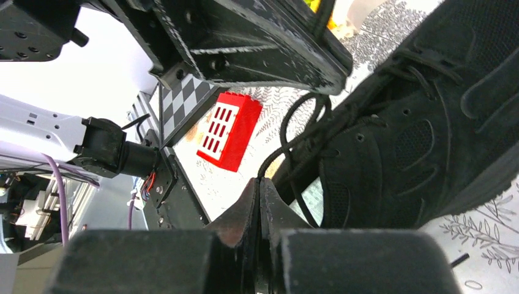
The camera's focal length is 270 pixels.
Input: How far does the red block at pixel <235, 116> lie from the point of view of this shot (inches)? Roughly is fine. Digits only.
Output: 13
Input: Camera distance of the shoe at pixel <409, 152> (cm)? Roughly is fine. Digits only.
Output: 15
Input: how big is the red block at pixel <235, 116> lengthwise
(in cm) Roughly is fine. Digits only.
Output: 10
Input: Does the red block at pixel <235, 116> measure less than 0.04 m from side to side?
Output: no
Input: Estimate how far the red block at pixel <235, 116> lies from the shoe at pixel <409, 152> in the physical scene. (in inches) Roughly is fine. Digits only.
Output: 9
